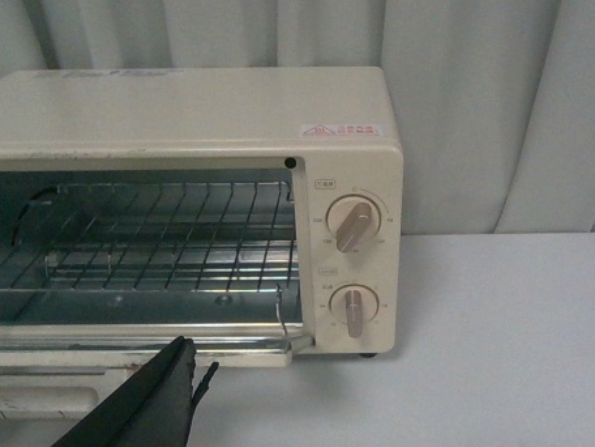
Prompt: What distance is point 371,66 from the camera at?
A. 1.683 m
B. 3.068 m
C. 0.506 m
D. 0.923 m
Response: C

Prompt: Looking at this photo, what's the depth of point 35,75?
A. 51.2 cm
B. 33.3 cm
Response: A

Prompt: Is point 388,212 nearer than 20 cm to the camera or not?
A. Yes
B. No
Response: B

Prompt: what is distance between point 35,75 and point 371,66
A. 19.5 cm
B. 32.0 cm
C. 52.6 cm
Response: B

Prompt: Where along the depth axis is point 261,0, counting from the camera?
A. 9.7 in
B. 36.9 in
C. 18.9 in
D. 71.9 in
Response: C

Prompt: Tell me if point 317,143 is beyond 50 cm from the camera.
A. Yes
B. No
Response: B

